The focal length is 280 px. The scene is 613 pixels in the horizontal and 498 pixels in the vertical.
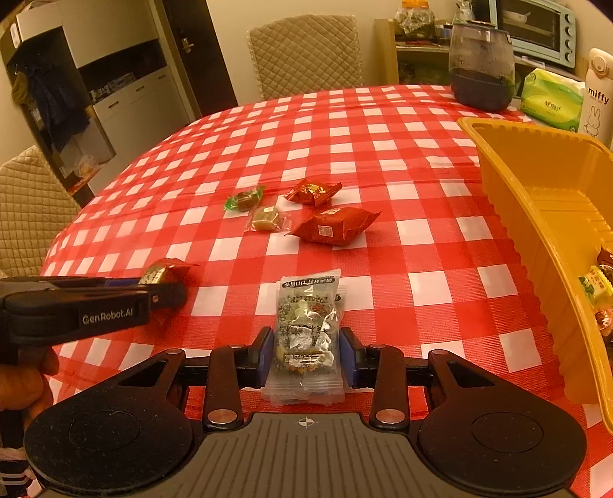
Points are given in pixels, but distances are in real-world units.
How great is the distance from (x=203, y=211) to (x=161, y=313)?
0.447 feet

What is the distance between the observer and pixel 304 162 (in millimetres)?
325

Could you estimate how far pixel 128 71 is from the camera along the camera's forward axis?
1.854m

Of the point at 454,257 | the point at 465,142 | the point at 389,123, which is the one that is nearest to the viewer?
the point at 454,257

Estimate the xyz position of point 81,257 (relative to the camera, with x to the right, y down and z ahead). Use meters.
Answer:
(-0.309, -0.010, 0.306)

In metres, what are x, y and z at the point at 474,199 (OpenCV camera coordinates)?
(0.160, -0.062, 0.232)

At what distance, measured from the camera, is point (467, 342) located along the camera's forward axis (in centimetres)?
15.3

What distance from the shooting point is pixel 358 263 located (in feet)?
0.691

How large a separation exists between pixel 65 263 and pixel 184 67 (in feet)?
10.183

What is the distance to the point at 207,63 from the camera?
2334mm

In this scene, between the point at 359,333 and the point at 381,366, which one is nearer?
the point at 381,366

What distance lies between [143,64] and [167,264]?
303.2 cm

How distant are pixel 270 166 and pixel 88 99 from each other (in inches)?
87.56

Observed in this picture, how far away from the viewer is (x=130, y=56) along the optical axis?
180.4cm

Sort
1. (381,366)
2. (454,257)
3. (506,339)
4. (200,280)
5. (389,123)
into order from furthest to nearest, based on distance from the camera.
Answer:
(389,123) → (200,280) → (454,257) → (506,339) → (381,366)

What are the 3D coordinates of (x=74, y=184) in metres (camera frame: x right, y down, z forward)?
(-1.817, -0.634, 1.653)

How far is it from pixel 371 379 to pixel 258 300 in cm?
12.8

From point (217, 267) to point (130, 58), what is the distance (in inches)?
117.02

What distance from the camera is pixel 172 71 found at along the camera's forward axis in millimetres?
2267

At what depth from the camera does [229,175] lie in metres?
0.342

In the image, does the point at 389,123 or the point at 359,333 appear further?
the point at 389,123

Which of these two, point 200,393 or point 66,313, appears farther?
point 200,393

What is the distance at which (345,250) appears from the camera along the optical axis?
22.1 cm
